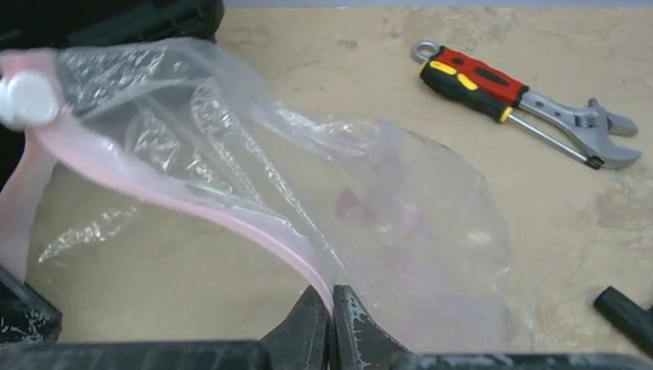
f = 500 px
depth of pixel (593, 156)
Tell me briefly.
Looking through the camera, pixel (593, 156) is about 47.0 centimetres away.
does pixel (194, 269) sit further than 20 centimetres away from the lens
Yes or no?
yes
What depth does the camera see pixel (61, 189) at? Tell me briefly.
The scene depth at pixel (61, 189) is 46.8 centimetres.
Between pixel (194, 269) and pixel (205, 253), how far is it? Tell me briefly.
The estimated distance from pixel (194, 269) to pixel (205, 253) is 1.6 centimetres.
Depth estimate for pixel (205, 253), please. Tell me briefly.
Looking through the camera, pixel (205, 253) is about 43.0 centimetres away.
